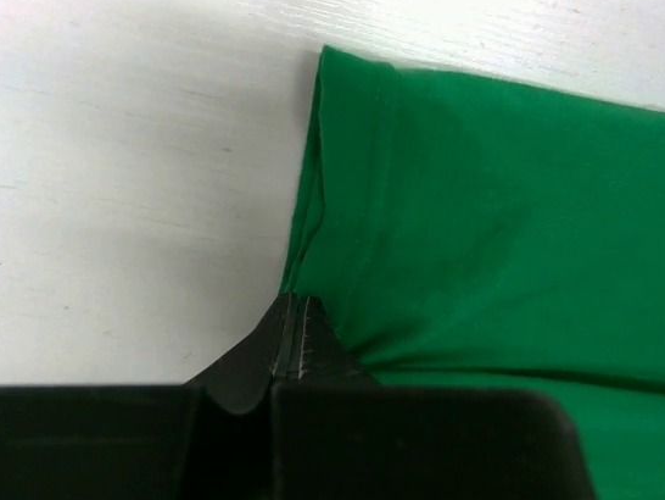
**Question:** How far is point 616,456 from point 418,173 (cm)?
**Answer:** Approx. 15.8 centimetres.

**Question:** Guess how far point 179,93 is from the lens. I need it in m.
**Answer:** Approx. 0.142 metres.

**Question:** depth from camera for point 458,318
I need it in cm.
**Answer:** Approx. 17.7 centimetres.

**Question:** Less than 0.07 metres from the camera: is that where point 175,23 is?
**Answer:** No.

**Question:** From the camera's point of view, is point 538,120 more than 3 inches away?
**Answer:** Yes.

